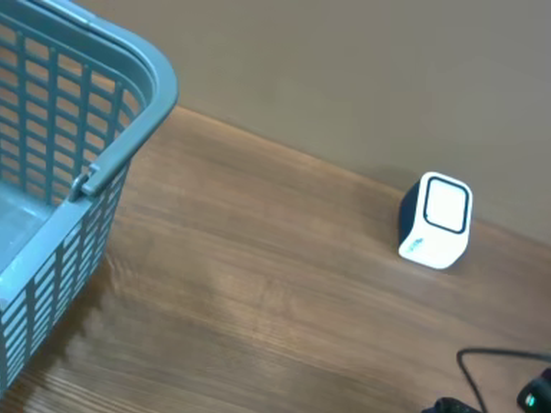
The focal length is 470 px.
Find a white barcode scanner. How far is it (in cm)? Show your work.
Position in the image: (434, 215)
Edges: (430, 266), (438, 172)
Size in pixels = √((438 − 430)² + (266 − 172)²) = 94 px
Physical size ≈ 14.6 cm
Distance from the camera = focal length × physical size / size in pixels = 470 × 14.6 / 94 = 73.0 cm
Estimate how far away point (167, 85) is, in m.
0.372
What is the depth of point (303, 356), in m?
0.590
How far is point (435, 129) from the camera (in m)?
0.719
